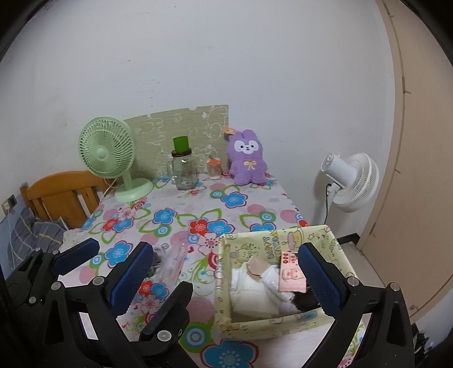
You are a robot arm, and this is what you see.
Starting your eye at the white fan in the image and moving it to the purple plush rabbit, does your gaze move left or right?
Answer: Left
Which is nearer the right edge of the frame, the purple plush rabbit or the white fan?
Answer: The white fan
